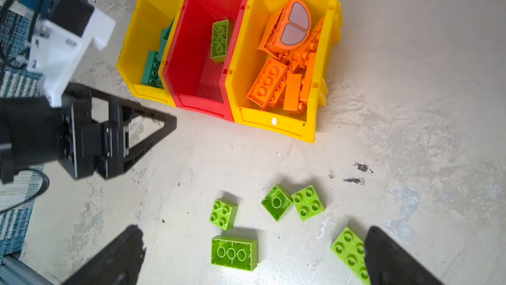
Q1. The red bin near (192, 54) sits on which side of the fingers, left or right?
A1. left

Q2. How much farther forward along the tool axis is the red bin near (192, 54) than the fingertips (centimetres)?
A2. 33.2 centimeters

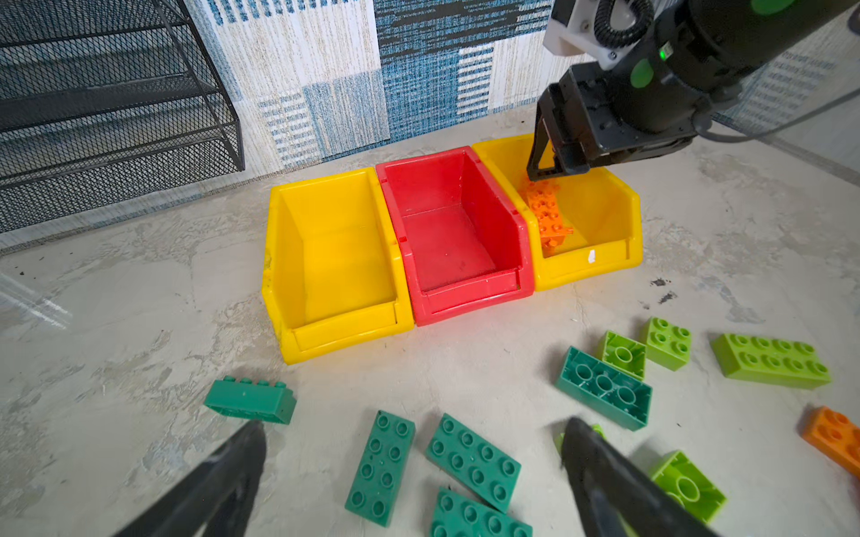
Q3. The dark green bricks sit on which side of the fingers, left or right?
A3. left

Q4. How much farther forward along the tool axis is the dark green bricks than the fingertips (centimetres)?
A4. 7.3 centimeters

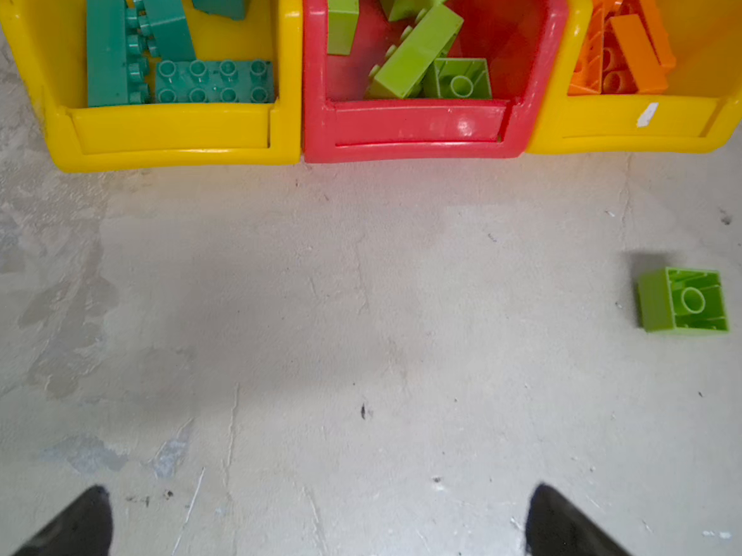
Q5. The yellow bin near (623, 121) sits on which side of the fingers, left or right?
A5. right

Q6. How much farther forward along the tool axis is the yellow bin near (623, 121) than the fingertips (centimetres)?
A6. 17.2 centimeters

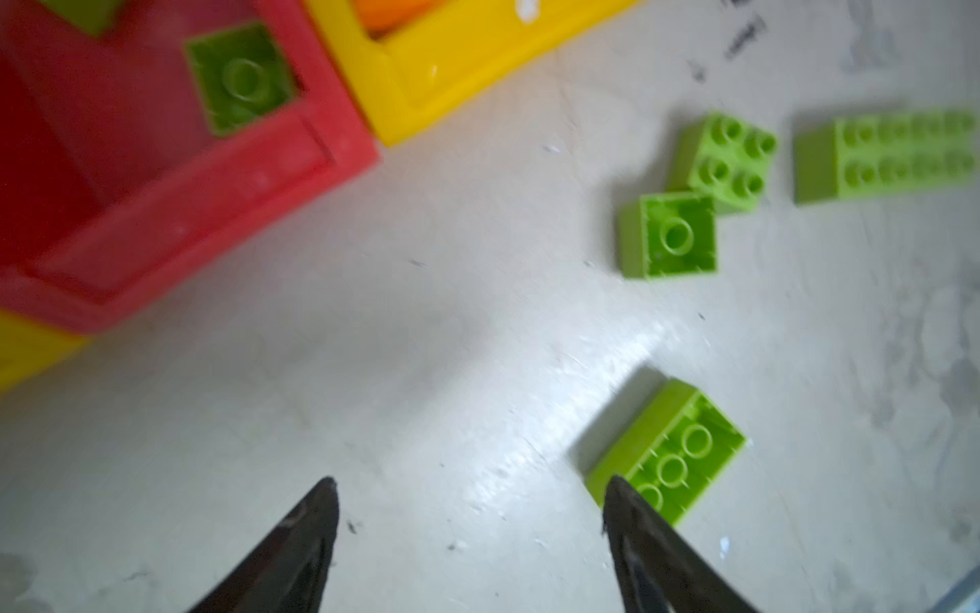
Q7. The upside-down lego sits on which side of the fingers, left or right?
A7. right

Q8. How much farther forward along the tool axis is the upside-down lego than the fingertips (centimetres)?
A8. 4.2 centimeters

